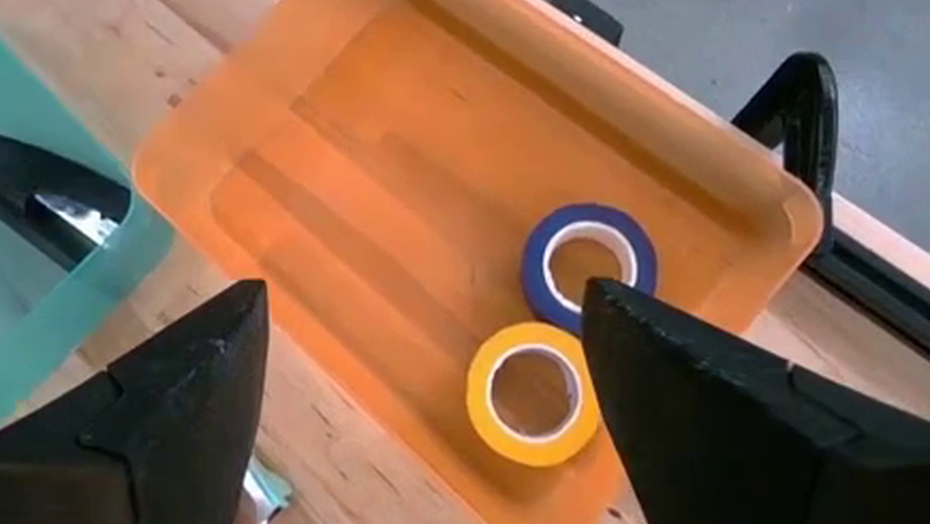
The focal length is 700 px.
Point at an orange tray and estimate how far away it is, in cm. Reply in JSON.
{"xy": [379, 122], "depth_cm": 38.7}
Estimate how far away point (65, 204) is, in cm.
37.7
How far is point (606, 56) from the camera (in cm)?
32.6
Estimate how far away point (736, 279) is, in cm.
32.7
